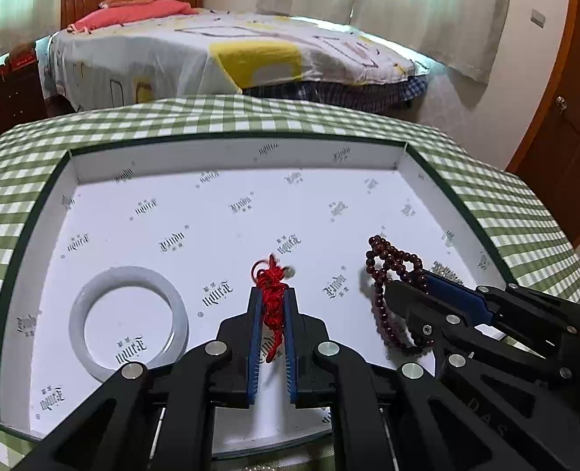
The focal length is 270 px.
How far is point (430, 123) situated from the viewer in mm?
1422

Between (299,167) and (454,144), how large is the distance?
16.85 inches

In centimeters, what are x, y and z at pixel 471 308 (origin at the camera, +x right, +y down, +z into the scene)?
(9.7, 3.9, 11.7)

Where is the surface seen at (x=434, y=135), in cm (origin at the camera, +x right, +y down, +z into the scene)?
(29.7, -20.0, 46.9)

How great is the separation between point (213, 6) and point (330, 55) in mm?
2223

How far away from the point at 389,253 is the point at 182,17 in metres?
1.81

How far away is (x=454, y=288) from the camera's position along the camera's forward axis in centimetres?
12.7

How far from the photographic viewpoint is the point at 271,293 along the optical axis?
12.8 centimetres

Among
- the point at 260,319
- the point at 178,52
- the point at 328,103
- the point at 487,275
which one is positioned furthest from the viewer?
the point at 328,103

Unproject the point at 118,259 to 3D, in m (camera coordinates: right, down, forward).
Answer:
(-0.110, 0.016, 0.148)

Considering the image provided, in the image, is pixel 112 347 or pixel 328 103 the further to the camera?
pixel 328 103

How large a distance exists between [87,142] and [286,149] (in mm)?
229

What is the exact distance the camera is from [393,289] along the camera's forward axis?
142 mm

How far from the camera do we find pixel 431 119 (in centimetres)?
140.4

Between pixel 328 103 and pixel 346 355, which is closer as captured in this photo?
pixel 346 355

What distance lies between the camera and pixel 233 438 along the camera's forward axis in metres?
0.10

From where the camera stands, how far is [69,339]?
0.10m

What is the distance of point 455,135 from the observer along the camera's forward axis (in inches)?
53.47

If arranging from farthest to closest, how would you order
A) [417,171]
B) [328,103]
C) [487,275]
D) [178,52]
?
[328,103] → [178,52] → [417,171] → [487,275]

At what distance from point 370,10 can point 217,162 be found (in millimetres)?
1687

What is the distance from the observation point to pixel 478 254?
0.19 meters

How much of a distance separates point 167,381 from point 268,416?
66 millimetres

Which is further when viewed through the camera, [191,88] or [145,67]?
[145,67]
